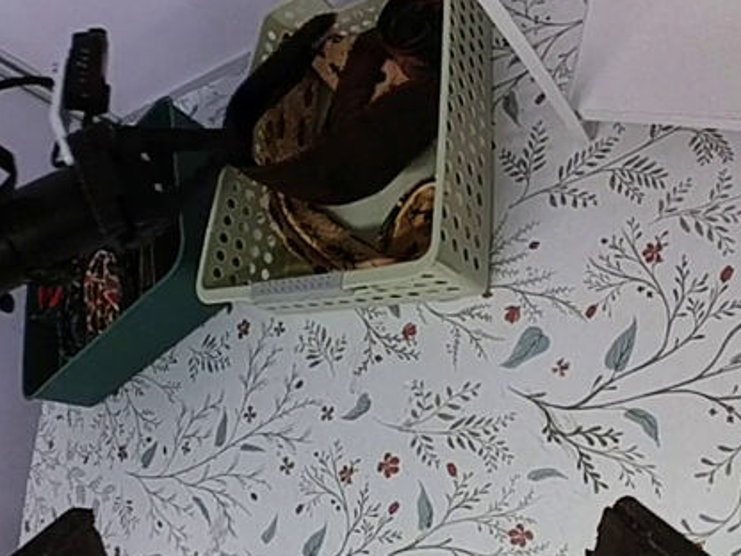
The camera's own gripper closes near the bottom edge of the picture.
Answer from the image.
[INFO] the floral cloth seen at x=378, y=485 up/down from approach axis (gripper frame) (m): 0.229 down
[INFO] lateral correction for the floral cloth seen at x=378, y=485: right
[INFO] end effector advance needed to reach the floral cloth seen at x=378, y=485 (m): 0.214
